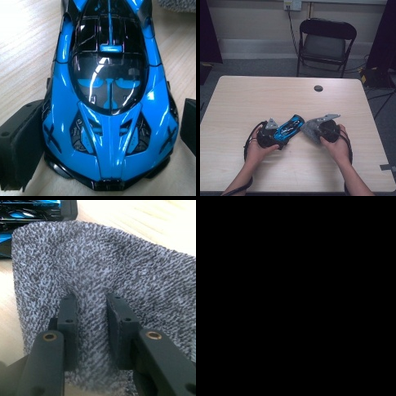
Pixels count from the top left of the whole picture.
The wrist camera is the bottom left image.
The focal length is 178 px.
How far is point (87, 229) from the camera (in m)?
0.095
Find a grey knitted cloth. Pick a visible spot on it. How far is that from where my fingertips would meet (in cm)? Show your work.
Where the fingertips would meet: at (89, 308), depth ≈ 11.2 cm
Grey knitted cloth: at (114, 282), depth ≈ 9.1 cm
Ahead = object depth - fingertip depth = 9.1 - 11.2 = -2.1 cm
Right of the fingertips ≈ 1.2 cm
Down from the fingertips ≈ -1.5 cm
Total distance = √(ahead² + right² + down²) = √((-2.1)² + 1.2² + (-1.5)²) = 2.8 cm
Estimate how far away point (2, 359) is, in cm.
13.0
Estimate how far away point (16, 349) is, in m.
0.133
